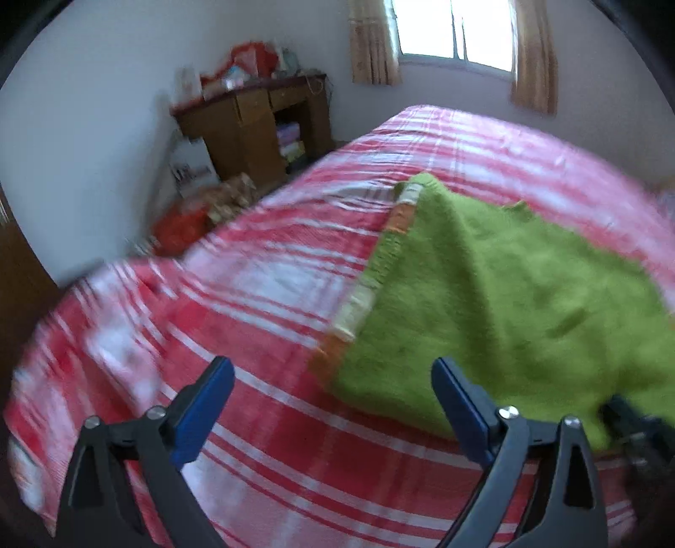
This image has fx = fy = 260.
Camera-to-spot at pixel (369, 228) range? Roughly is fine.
24 centimetres.
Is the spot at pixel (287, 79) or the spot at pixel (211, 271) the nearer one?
The spot at pixel (211, 271).
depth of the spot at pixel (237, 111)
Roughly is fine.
110 centimetres.
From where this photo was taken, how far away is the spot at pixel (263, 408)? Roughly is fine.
14 centimetres.
